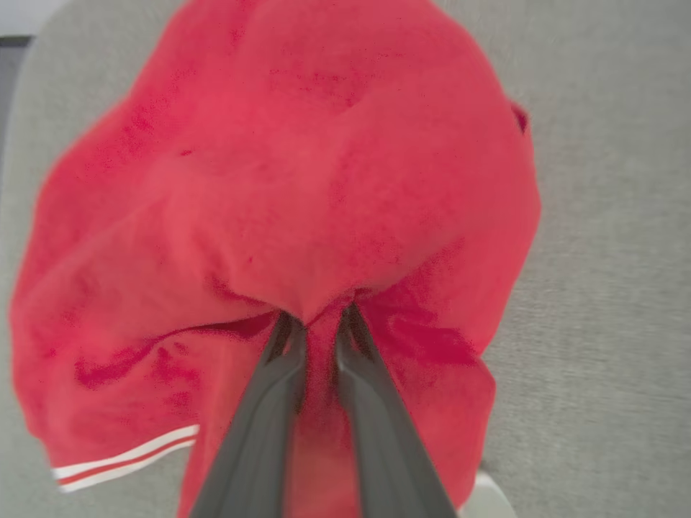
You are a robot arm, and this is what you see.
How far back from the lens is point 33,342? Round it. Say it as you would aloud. Thirteen centimetres.
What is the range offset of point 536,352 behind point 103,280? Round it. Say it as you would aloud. Two centimetres.
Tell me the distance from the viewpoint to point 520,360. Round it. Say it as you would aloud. Fourteen centimetres.
